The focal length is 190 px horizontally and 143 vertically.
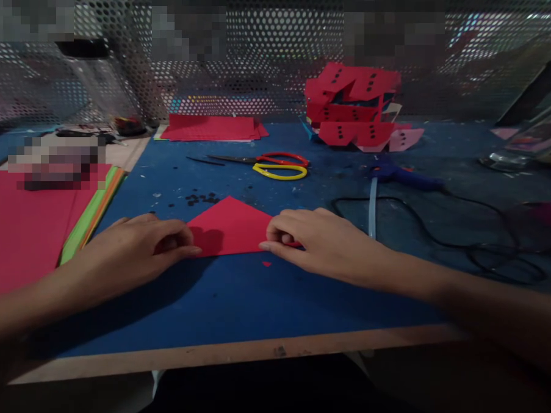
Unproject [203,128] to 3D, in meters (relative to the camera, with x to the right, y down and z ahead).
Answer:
(-0.177, -0.252, 0.455)

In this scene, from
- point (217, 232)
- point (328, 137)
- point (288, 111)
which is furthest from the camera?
point (288, 111)

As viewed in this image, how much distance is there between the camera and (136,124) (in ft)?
1.336

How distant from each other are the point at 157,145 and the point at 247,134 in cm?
20.8

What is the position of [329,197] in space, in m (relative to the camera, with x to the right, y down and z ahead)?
(0.084, -0.018, 0.319)

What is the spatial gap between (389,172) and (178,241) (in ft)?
1.186

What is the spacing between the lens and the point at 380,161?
380 millimetres

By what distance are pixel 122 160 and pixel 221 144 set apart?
8.19 inches

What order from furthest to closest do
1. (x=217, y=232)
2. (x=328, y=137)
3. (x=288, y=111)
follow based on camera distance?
(x=288, y=111) → (x=328, y=137) → (x=217, y=232)

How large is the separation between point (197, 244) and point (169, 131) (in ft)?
1.312

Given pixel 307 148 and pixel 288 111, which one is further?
pixel 288 111

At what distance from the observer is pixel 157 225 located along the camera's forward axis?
6.90 inches

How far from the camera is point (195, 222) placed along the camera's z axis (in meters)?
0.254

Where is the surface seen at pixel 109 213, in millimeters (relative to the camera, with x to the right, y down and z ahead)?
(-236, 14, 243)

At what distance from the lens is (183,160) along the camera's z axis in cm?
35.9

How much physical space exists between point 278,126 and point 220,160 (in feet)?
0.803

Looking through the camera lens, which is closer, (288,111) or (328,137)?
(328,137)

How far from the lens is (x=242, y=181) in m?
0.330

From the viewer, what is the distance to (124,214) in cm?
24.6

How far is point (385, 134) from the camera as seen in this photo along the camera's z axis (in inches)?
16.04

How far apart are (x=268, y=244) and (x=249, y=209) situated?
8.5cm

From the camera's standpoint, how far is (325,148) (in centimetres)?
45.3
